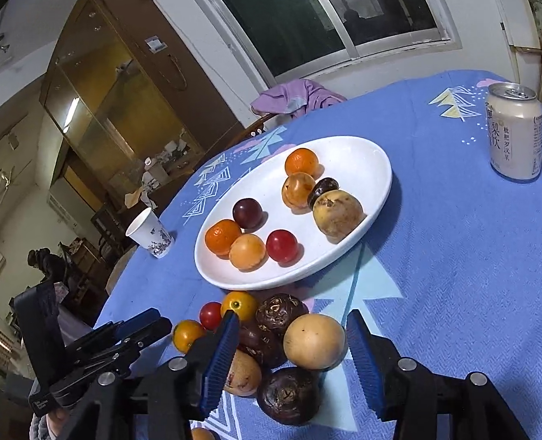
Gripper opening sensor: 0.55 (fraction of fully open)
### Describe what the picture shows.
A black gripper reaches over a table with a patterned cloth, where assorted round fruits lie in and beside a white oval dish, with a can and a small cup nearby.

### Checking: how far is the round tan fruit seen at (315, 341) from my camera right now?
15.1 centimetres

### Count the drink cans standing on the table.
There is one drink can on the table.

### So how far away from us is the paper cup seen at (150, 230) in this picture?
43.6 centimetres

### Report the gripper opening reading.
The gripper opening reading is 0.55 of fully open.

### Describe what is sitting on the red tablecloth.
The tablecloth is actually blue, and it holds a white oval dish of round fruits, more fruits beside it, a cup and a can.

